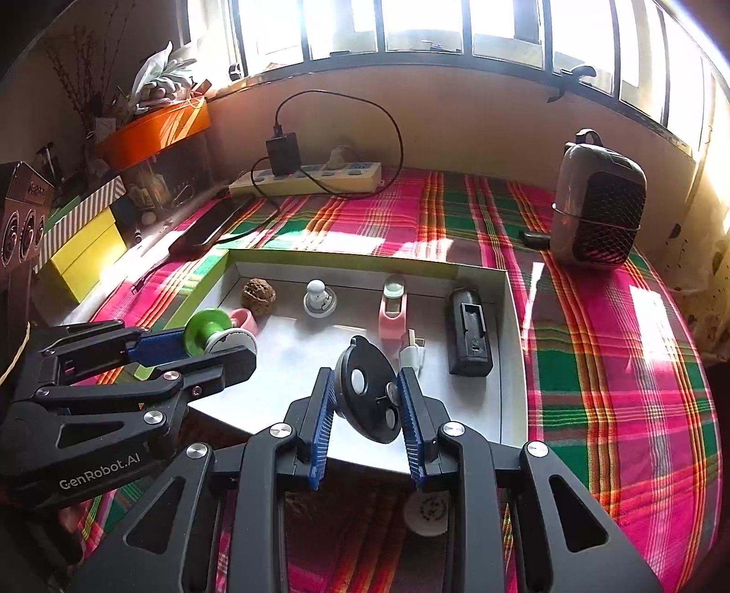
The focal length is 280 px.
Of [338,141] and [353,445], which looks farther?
[338,141]

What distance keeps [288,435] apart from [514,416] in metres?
0.119

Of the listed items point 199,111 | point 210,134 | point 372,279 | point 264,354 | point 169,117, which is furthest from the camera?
point 210,134

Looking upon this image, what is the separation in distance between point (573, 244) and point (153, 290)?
18.32 inches

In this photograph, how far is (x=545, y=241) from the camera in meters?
0.268

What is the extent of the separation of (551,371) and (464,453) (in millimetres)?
147

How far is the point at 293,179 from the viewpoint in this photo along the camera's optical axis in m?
0.394

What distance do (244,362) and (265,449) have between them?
6.8 centimetres

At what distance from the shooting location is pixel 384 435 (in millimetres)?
99

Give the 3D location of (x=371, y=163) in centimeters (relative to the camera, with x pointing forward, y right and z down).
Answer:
(41.1, 1.4, -23.1)

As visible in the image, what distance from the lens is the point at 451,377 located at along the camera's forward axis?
0.566ft

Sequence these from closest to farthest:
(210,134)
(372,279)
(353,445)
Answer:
1. (353,445)
2. (372,279)
3. (210,134)

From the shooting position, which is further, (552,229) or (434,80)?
(434,80)

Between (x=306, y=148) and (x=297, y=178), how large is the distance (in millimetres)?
129

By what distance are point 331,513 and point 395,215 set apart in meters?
0.306

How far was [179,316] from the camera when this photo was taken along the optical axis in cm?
18.8

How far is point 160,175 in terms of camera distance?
0.392m

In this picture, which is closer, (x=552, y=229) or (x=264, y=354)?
(x=264, y=354)

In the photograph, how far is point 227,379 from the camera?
12.2 centimetres

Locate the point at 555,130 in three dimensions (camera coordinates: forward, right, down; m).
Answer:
(0.315, 0.322, -0.293)

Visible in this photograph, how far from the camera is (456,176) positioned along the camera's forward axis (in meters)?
0.424

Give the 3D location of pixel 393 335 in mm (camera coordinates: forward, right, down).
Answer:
(187, 21, 20)

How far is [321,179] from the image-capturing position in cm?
38.3
